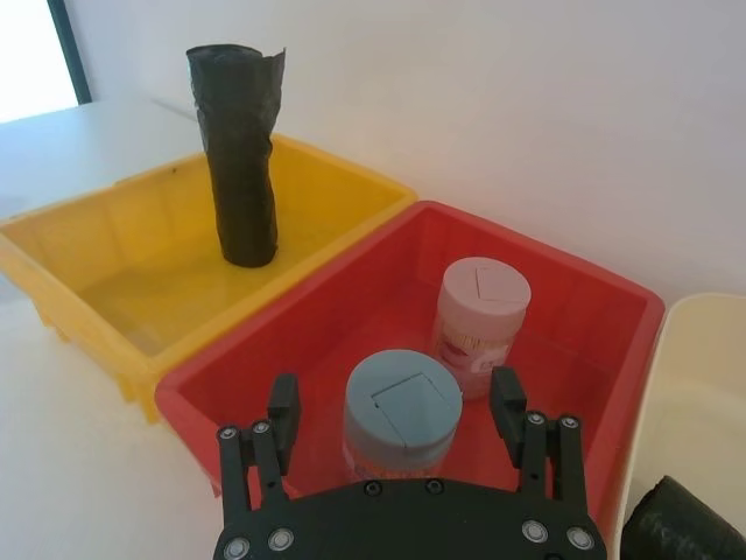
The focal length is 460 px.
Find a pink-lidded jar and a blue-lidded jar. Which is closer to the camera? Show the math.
Pink-lidded jar: at (480, 309), depth ≈ 24.0 cm
Blue-lidded jar: at (401, 403), depth ≈ 18.8 cm
Compare the depths: 18.8 < 24.0
Closer: blue-lidded jar
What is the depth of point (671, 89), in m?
0.28
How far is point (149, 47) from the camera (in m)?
0.55
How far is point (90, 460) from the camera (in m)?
0.24
